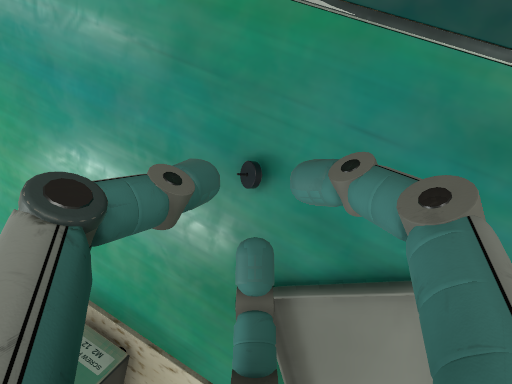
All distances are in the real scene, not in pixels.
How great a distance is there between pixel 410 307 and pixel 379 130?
14.5 cm

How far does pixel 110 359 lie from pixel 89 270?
385 mm

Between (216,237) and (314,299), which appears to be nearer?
(314,299)

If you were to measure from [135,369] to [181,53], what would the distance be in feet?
1.294

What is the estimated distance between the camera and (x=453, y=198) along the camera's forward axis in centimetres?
8.9

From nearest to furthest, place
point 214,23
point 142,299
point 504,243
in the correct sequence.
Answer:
1. point 504,243
2. point 214,23
3. point 142,299

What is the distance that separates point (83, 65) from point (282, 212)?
24.9cm

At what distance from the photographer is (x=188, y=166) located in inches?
5.49

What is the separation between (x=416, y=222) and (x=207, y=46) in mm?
235

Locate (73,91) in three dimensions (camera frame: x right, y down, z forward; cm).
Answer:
(-19.3, -10.6, 33.6)

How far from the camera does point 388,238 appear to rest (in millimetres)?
252

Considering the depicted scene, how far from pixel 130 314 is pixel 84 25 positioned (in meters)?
0.330

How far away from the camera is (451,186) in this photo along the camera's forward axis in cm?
9.3

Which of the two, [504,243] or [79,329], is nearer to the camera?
[79,329]

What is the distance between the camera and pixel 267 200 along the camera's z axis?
284mm

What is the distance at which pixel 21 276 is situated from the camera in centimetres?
6.7

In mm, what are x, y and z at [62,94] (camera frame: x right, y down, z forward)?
(-209, -105, 343)

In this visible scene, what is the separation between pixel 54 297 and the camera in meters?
0.067

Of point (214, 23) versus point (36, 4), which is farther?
point (36, 4)

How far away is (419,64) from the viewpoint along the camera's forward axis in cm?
21.2

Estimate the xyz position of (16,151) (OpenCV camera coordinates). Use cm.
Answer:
(-30.1, -5.1, 40.0)

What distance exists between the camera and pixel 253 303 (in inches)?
6.48

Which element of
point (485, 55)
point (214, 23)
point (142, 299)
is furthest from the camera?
point (142, 299)
